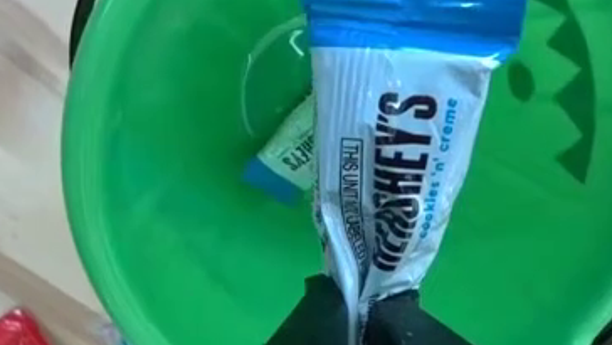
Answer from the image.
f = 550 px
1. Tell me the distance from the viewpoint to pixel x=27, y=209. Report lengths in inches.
10.4 inches.
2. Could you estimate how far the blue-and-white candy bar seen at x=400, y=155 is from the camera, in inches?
3.4 inches.
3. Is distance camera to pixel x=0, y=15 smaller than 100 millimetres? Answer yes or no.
No.
